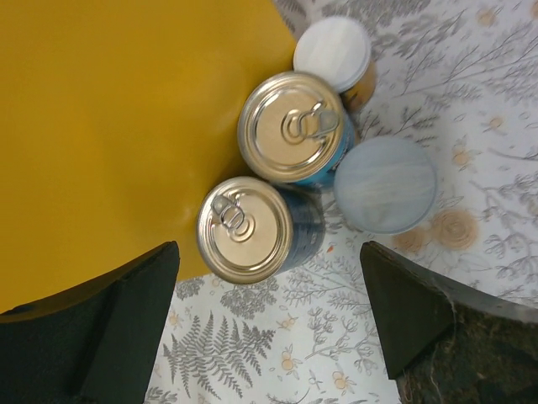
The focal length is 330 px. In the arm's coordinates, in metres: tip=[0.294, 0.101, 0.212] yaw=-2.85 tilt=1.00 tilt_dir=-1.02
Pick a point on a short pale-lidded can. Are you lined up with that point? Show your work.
Short pale-lidded can: at (258, 231)
Spot straight below the gripper: (348, 237)
Offset right in the picture ≈ -0.052 m
Offset up in the picture ≈ 0.007 m
Picture right, in the arm's axes = (cos(yaw), sin(yaw)) = (cos(-2.85), sin(-2.85)) = (-0.958, -0.287)
Picture up, in the arm's axes = (-sin(yaw), cos(yaw)) = (0.287, -0.958)
Move = offset right × picture right + offset up × picture up = -0.052 × (-0.958, -0.287) + 0.007 × (0.287, -0.958) = (0.052, 0.008) m
New position = tip + move = (0.294, 0.101) + (0.052, 0.008) = (0.346, 0.109) m
Length of the move = √(0.052² + 0.008²) = 0.053 m
Lined up (within 0.02 m)? 0.053 ≥ 0.02, so no
